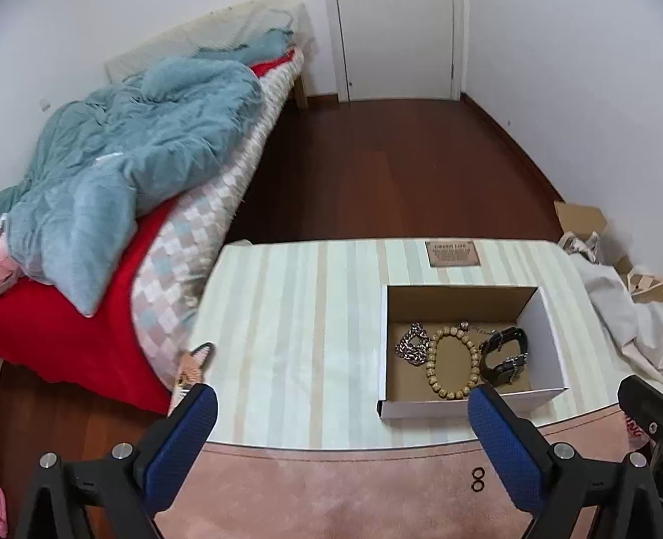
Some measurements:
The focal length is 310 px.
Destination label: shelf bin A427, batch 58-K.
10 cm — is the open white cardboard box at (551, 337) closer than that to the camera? no
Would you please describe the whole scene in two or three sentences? A striped cloth covers a surface in the foreground, where an open box holds a beaded loop, a metal chain and a black strap-like item. Behind it is a room with a dark reddish-brown floor, pale walls and a closed white door. A bed with rumpled blue bedding and a red cover stands on the left, and dark gripper fingers with blue pads reach in from the bottom.
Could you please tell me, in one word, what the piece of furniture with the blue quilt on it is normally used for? Sleeping
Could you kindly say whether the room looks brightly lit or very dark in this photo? The room looks brightly lit.
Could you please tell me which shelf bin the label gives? The label gives shelf bin A427.
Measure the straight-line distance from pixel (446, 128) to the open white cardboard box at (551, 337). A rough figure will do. about 177 cm
